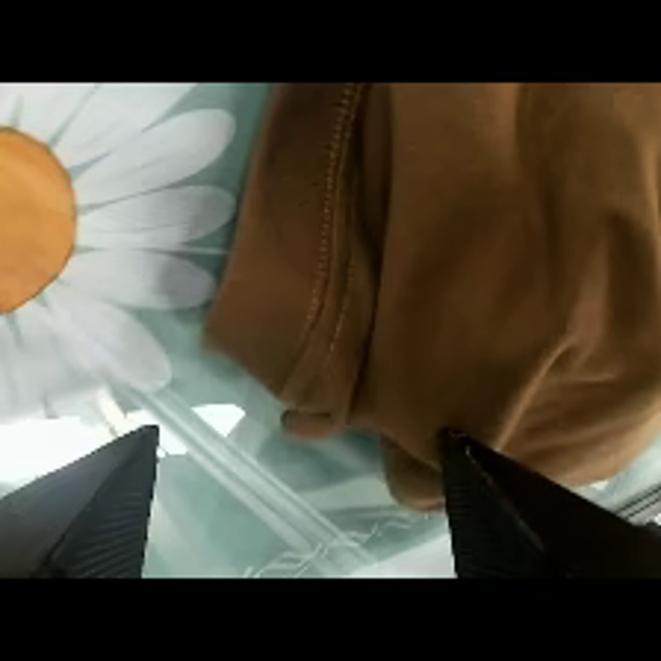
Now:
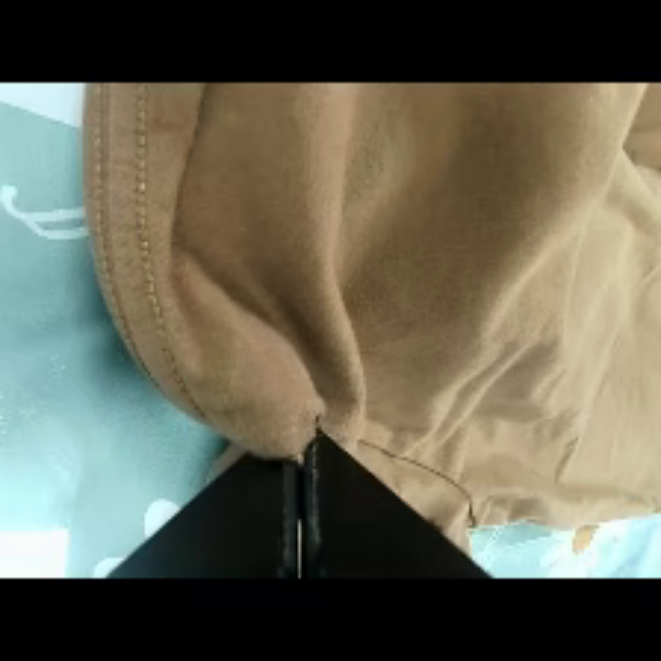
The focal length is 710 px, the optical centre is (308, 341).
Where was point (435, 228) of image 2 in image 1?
out of view
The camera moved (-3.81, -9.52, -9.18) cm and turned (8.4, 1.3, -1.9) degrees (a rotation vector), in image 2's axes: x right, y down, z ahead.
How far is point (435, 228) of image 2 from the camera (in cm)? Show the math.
Same point in image 1: out of view, so can't triangulate
Estimated depth ~ 18.6 cm
